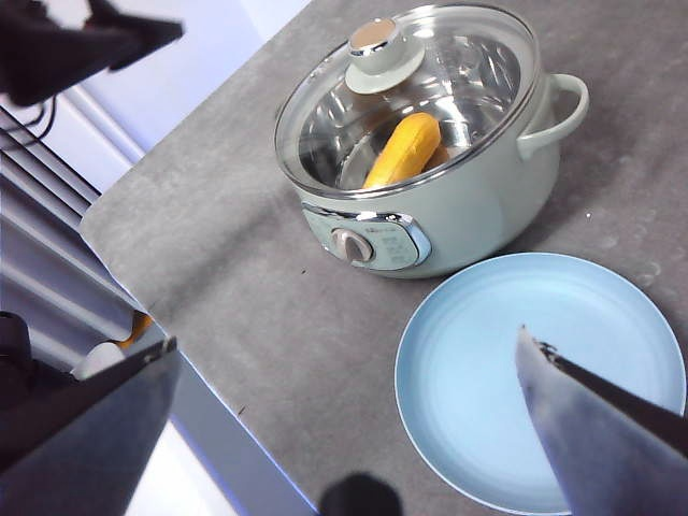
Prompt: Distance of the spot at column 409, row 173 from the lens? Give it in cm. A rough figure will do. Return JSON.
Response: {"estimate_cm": 46}

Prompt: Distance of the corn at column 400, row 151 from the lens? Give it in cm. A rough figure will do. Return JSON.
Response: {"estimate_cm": 46}

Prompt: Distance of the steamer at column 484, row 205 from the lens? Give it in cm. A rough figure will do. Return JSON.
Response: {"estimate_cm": 38}

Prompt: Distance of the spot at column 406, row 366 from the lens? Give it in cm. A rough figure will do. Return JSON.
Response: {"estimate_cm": 41}

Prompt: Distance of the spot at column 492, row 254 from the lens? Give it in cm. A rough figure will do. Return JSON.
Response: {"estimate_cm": 43}

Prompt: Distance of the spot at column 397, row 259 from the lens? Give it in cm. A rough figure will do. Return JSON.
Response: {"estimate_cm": 41}

